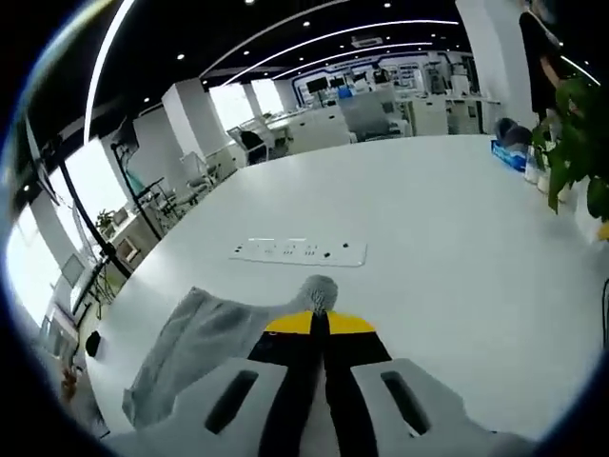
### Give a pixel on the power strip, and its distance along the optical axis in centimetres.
(298, 251), 34 centimeters

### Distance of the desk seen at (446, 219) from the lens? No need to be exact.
29 centimeters

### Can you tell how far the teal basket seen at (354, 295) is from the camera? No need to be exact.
No teal basket in view, so I can't say.

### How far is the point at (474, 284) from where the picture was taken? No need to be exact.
19 centimeters

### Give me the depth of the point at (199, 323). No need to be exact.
26 centimeters

